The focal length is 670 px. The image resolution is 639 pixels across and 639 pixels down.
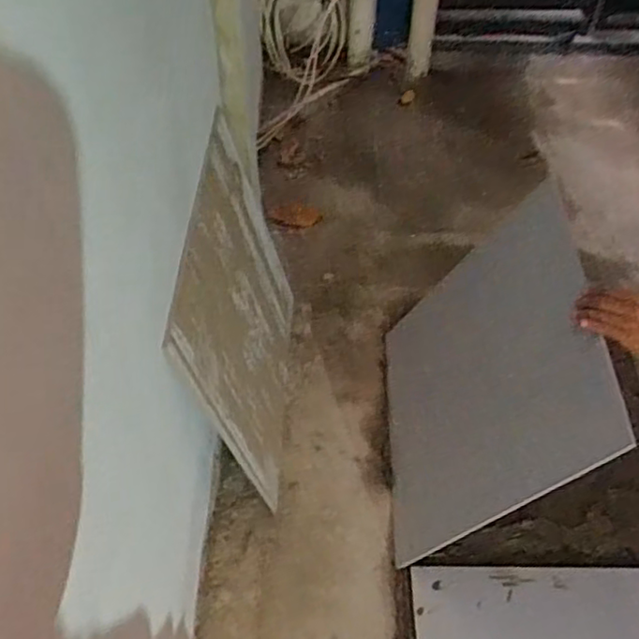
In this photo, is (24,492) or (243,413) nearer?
(24,492)

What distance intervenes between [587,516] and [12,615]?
1.195 meters

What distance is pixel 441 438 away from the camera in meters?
1.366

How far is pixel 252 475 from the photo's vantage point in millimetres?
1294

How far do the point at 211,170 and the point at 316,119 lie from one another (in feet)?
3.495

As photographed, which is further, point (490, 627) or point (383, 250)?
point (383, 250)

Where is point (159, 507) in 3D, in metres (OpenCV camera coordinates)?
(-0.237, 0.279, 0.988)

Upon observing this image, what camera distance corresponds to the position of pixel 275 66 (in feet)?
7.386

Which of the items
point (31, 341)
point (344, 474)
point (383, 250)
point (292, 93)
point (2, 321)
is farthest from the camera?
point (292, 93)

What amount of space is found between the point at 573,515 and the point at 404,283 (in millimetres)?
672

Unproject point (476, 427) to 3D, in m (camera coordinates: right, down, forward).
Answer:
(0.305, 0.211, 1.295)

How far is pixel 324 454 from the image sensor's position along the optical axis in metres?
1.497

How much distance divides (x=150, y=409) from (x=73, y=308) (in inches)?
14.24

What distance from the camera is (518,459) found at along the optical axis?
1189mm

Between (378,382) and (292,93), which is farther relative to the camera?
(292,93)

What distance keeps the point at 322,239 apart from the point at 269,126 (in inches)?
21.58

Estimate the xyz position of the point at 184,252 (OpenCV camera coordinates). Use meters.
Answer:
(-0.217, -0.108, 1.068)

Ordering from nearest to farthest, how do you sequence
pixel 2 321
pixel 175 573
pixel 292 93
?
pixel 2 321, pixel 175 573, pixel 292 93

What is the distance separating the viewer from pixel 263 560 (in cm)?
134.7

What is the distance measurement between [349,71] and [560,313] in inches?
60.43

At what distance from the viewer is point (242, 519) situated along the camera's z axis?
1379 mm

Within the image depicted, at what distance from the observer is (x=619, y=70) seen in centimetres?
222.2

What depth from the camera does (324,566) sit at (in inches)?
52.73
